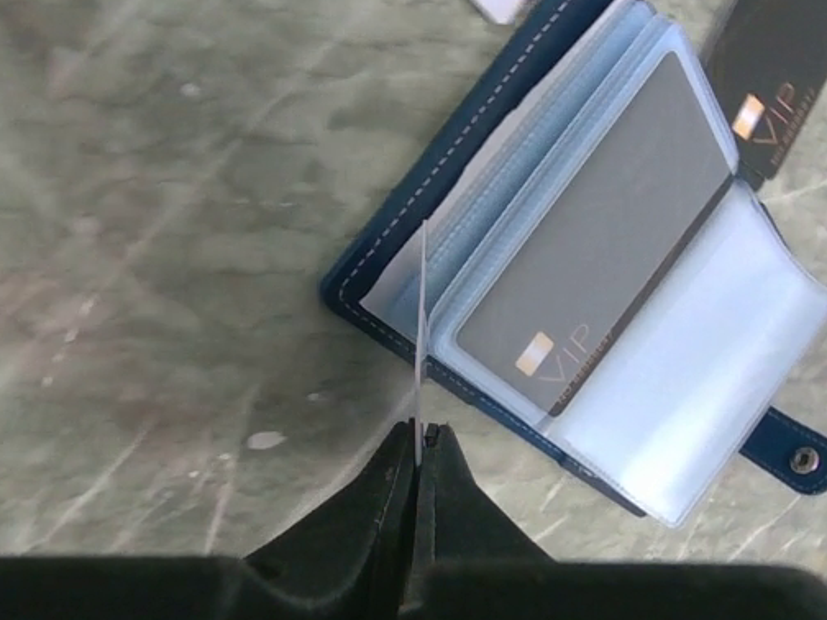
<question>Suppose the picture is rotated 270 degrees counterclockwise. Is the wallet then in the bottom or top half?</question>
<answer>bottom</answer>
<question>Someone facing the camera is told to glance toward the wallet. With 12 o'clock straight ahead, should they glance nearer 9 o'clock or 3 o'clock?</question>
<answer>9 o'clock</answer>
